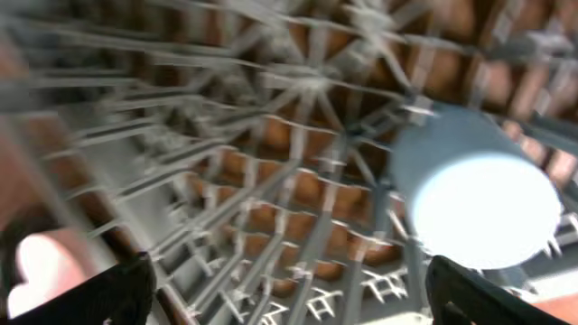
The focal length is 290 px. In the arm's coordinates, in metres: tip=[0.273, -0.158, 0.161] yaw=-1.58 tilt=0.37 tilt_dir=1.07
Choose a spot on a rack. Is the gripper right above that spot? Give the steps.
Rack: pixel (226, 135)
Going straight down, the gripper lands at: (349, 157)
Offset right in the picture: about -0.115 m
Offset up in the picture: about 0.012 m
Picture right, in the arm's axes = (cos(yaw), sin(yaw)) = (cos(-1.58), sin(-1.58)) = (-0.009, -1.000)
Picture up, in the arm's axes = (-sin(yaw), cos(yaw)) = (1.000, -0.009)
Move = offset right * picture right + offset up * picture up = -0.115 * (-0.009, -1.000) + 0.012 * (1.000, -0.009) = (0.013, 0.115) m
Target = tip + move = (0.273, -0.158) + (0.013, 0.115) = (0.286, -0.043) m
Distance to move = sqrt(0.013^2 + 0.115^2) = 0.116 m
Lined up (within 0.02 m)? 0.116 >= 0.02, so no
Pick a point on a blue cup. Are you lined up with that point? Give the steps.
Blue cup: pixel (478, 195)
Going straight down, the gripper lands at: (349, 157)
Offset right in the picture: about 0.071 m
Offset up in the picture: about 0.008 m (measured in the arm's xy plane; from this camera angle, the point appears below the landing spot)
Picture right, in the arm's axes = (cos(yaw), sin(yaw)) = (cos(-1.58), sin(-1.58)) = (-0.009, -1.000)
Picture up, in the arm's axes = (-sin(yaw), cos(yaw)) = (1.000, -0.009)
Move = offset right * picture right + offset up * picture up = 0.071 * (-0.009, -1.000) + 0.008 * (1.000, -0.009) = (0.007, -0.071) m
Target = tip + move = (0.273, -0.158) + (0.007, -0.071) = (0.280, -0.229) m
Distance to move = sqrt(0.007^2 + (-0.071)^2) = 0.071 m
Lined up (within 0.02 m)? 0.071 >= 0.02, so no
